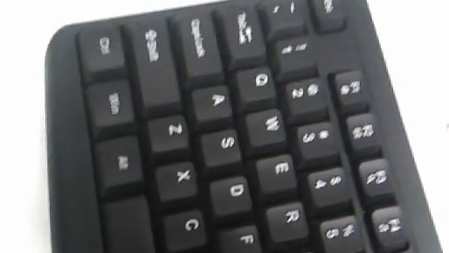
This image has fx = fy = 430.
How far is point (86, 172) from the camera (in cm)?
16.6
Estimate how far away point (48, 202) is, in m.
0.179
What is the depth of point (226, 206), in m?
0.162
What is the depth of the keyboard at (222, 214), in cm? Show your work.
True size ≈ 14.4 cm
Endpoints: (52, 224), (426, 203)
Size in pixels = √((426 − 52)² + (224 − 203)²) = 375 px
Depth = focal length × true size ÷ size in pixels = 430 × 14.4 ÷ 375 = 16.5 cm
